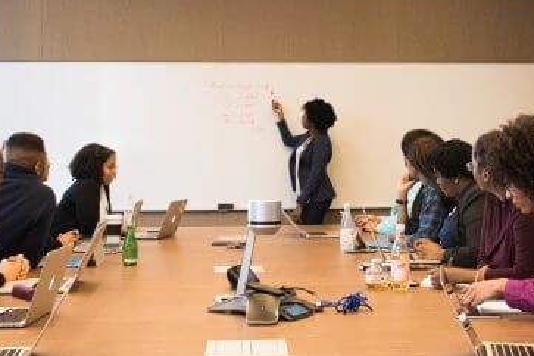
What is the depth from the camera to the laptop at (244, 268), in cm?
308.6
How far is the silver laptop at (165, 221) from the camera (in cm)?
551.2
